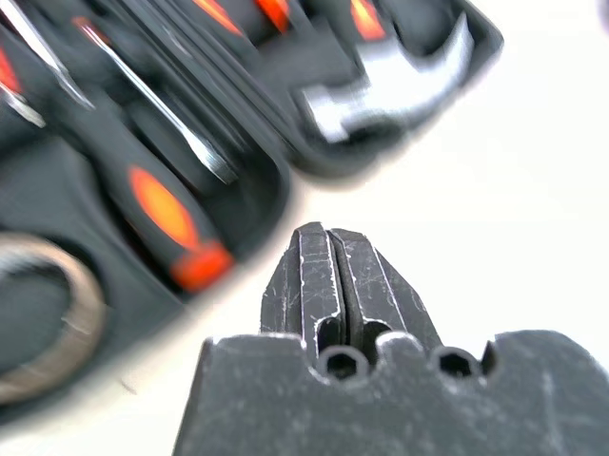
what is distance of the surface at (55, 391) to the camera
12.8 cm
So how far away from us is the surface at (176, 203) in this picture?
14.5 cm
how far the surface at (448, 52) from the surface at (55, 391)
22.9 cm
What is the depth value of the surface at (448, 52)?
19.7 cm
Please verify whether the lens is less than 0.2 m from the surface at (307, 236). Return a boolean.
true
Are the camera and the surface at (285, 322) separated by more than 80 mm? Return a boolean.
false
